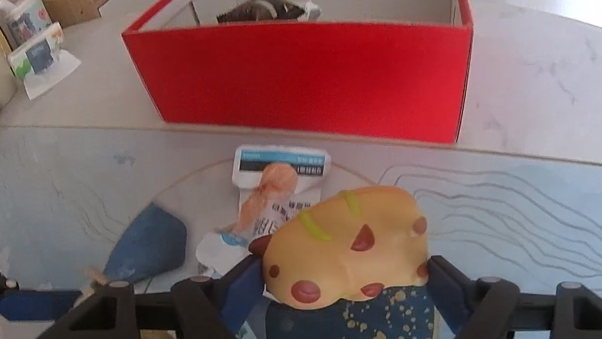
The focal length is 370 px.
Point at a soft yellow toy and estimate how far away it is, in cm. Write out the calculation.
Position in the image: (359, 243)
Opposite edges: (263, 271), (426, 226)
Apparent size = √((426 − 263)² + (271 − 226)²) = 169 px
True size ≈ 6.2 cm
Distance = focal length × true size / apparent size = 370 × 6.2 / 169 = 13.6 cm
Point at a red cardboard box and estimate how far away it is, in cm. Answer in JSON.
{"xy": [381, 64], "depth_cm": 24.3}
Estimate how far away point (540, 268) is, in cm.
22.0
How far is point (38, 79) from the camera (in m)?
0.453
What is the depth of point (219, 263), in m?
0.222
